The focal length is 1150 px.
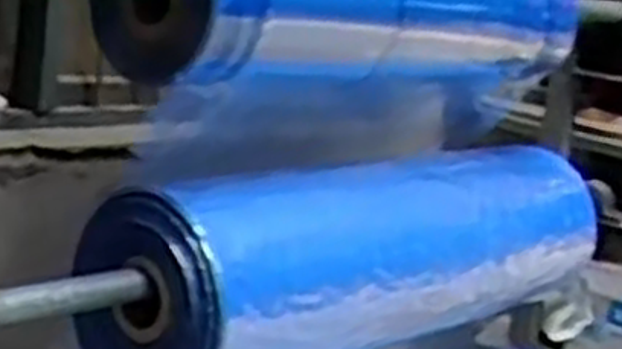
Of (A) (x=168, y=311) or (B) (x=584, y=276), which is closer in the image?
(A) (x=168, y=311)

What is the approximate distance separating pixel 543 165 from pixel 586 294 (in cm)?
50.0

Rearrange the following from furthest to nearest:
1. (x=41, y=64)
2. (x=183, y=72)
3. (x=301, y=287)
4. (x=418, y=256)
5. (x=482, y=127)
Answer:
(x=482, y=127) → (x=41, y=64) → (x=418, y=256) → (x=301, y=287) → (x=183, y=72)

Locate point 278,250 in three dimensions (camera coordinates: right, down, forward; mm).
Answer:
(-41, 95, 1437)

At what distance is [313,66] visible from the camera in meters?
1.662

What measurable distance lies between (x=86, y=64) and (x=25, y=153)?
0.847 ft

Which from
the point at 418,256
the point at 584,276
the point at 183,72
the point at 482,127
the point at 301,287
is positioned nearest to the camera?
the point at 183,72

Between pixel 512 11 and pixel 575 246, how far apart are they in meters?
0.525

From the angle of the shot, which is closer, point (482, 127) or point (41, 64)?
point (41, 64)

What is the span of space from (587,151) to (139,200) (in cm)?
148.2

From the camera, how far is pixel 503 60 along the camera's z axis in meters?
1.832

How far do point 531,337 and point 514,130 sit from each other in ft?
1.437

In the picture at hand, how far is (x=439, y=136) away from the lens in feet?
7.568

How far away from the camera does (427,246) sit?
168.4 centimetres

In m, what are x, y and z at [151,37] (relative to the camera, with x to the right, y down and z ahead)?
(-0.188, -0.162, 1.351)

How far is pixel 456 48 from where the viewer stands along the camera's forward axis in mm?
1739

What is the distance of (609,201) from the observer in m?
2.331

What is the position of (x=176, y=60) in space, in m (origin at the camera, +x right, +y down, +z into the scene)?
(-0.156, -0.133, 1.327)

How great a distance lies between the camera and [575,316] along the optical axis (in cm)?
245.4

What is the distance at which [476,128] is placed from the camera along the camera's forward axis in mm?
2227

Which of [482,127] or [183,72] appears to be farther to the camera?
[482,127]

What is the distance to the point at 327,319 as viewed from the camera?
1.502 m

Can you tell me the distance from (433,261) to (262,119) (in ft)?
1.175
